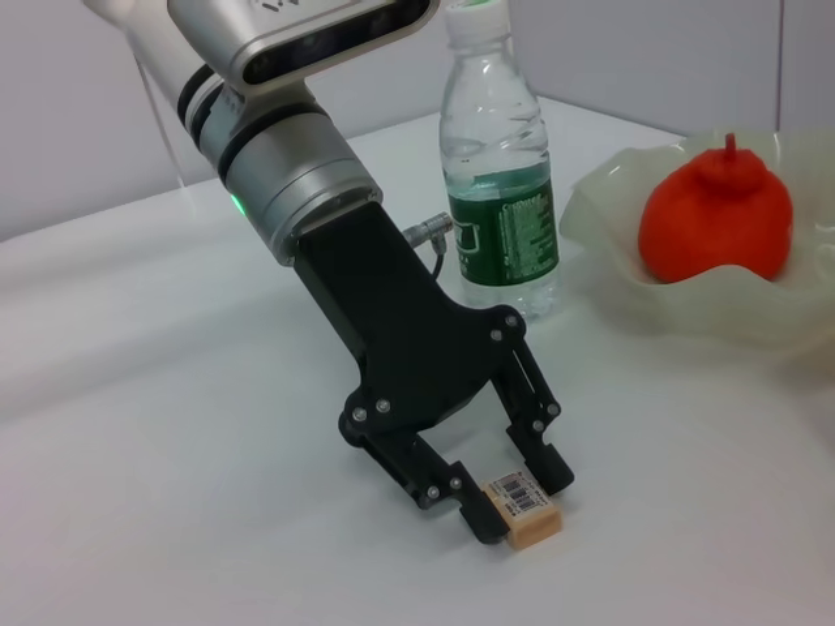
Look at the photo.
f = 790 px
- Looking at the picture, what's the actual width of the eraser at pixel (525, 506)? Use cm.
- approx. 2.0 cm
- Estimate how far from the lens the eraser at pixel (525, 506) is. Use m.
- approx. 0.317 m
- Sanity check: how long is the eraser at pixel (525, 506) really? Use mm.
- approx. 31 mm
